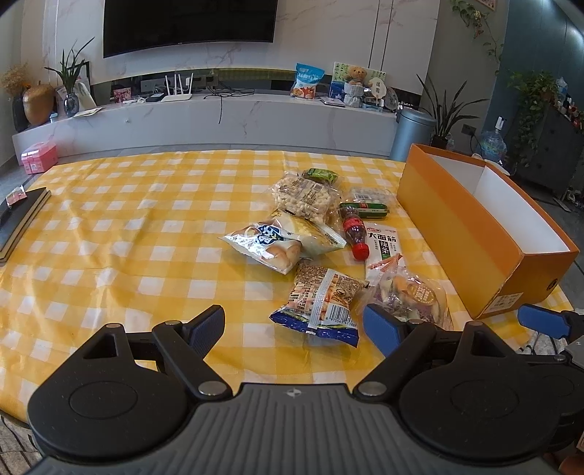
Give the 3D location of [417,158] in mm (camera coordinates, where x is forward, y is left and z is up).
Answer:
(408, -208, 148)

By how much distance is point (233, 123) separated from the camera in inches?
60.02

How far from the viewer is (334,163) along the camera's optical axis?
57.1 cm

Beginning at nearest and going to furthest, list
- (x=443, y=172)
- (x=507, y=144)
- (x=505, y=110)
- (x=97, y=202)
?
1. (x=443, y=172)
2. (x=97, y=202)
3. (x=505, y=110)
4. (x=507, y=144)

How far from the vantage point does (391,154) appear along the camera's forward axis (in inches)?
66.27

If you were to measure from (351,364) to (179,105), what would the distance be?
1.68 meters

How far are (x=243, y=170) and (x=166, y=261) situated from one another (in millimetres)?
256

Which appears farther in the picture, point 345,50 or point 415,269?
point 345,50

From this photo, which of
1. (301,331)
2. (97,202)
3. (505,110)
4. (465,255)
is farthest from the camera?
(505,110)

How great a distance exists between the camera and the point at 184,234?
0.35 metres

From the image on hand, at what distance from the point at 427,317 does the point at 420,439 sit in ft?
0.68

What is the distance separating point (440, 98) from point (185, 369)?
2348mm

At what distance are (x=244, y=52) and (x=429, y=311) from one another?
6.053ft

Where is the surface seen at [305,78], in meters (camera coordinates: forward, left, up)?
(1.550, -0.082, 1.104)

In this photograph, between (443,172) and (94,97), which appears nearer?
(443,172)

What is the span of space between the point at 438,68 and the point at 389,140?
0.81m

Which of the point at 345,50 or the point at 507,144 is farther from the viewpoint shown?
the point at 507,144

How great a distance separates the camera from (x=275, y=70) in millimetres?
1550

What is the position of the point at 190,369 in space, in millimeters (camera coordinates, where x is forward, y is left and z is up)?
(68, 29, -35)

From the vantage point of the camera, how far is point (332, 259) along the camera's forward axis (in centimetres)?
34.6

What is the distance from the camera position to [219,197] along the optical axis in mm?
422

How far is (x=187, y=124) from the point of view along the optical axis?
1.48 m

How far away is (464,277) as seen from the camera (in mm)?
306
